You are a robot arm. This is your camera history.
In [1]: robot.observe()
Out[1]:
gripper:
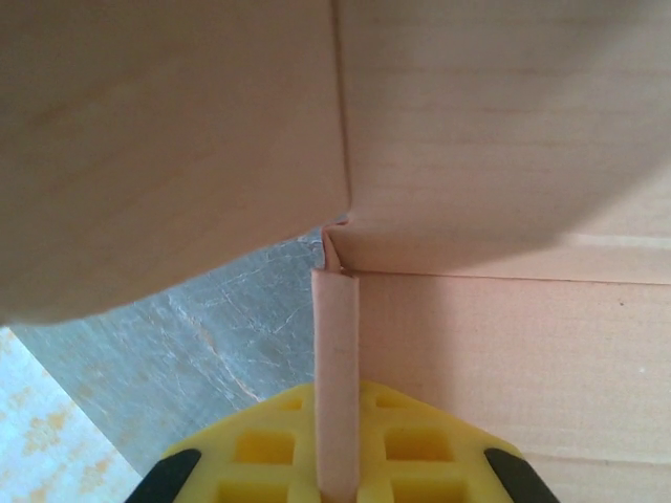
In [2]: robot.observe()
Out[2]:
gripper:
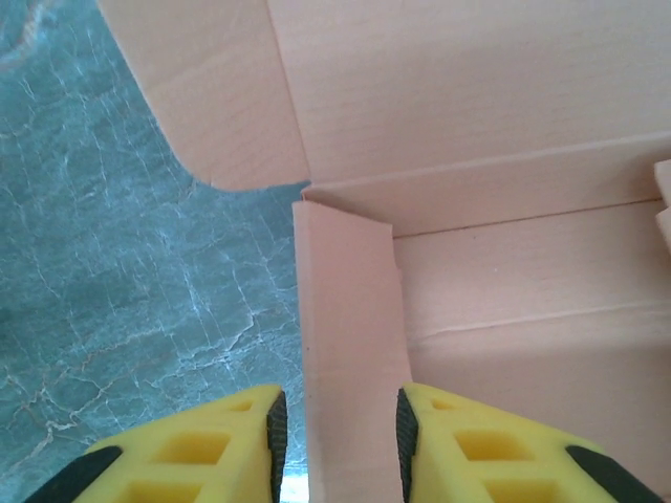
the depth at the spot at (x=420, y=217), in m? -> The spot at (x=420, y=217) sits about 0.155 m away.
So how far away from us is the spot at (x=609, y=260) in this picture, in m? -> Its depth is about 0.161 m.
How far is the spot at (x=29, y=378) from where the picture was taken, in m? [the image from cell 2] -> Looks like 0.184 m.
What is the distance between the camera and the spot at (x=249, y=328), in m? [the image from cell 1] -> 0.212 m, roughly.
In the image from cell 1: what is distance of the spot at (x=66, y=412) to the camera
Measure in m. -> 0.482 m, roughly.
